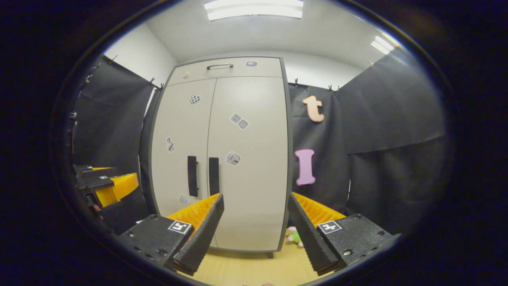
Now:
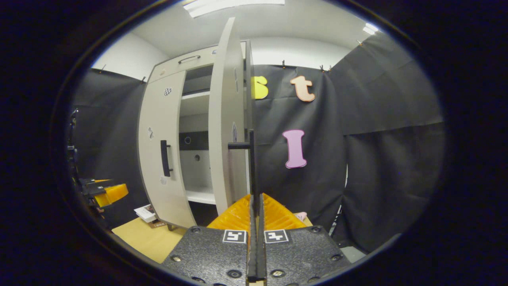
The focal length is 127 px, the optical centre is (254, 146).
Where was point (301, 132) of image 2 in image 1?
[311, 152]
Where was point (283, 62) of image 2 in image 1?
[296, 81]
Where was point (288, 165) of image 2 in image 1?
[298, 182]
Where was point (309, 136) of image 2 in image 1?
[318, 155]
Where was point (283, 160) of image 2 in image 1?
[294, 177]
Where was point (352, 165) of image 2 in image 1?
[354, 181]
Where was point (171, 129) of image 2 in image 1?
[200, 144]
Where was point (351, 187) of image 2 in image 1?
[353, 200]
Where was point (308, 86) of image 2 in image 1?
[318, 107]
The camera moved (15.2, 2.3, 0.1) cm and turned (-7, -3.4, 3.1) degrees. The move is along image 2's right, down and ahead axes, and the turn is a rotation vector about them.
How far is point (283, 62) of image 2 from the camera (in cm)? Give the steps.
Match in image 1: (296, 81)
Lens distortion: too large to triangulate
Depth by eye ≈ 93.2 cm
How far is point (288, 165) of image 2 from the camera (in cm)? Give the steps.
Match in image 1: (298, 182)
Lens distortion: too large to triangulate
Depth by eye ≈ 91.4 cm
